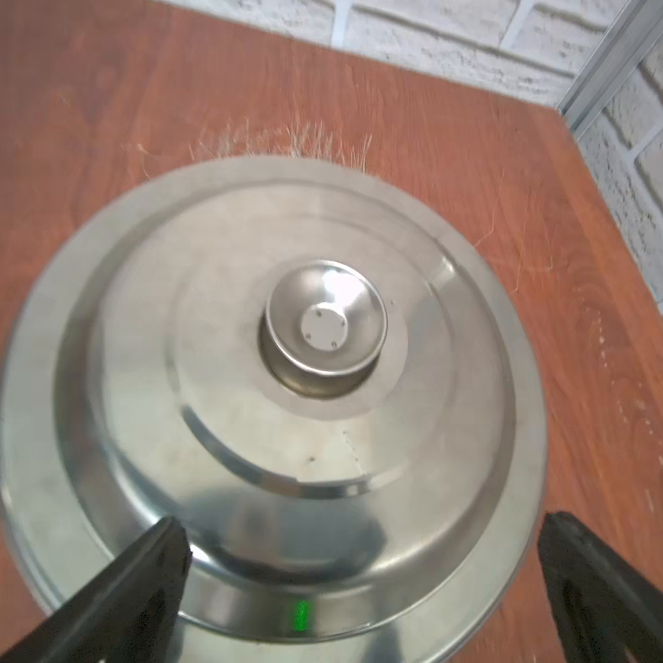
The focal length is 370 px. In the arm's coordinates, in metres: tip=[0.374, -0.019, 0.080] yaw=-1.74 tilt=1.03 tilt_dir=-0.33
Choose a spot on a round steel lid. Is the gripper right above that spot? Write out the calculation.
Round steel lid: pixel (256, 372)
Spot straight below the gripper: (335, 548)
Error right in the picture ~ -0.037 m
Error up in the picture ~ 0.059 m
Picture right, in the arm's axes = (cos(yaw), sin(yaw)) = (cos(-1.74), sin(-1.74)) = (-0.168, -0.986)
Picture up, in the arm's axes = (-sin(yaw), cos(yaw)) = (0.986, -0.168)
Move = error right * picture right + error up * picture up = -0.037 * (-0.168, -0.986) + 0.059 * (0.986, -0.168) = (0.064, 0.027) m
Target = tip + move = (0.374, -0.019) + (0.064, 0.027) = (0.438, 0.008) m
Length of the move = sqrt(0.064**2 + 0.027**2) = 0.069 m
Lined up (within 0.02 m)? 0.069 >= 0.02, so no
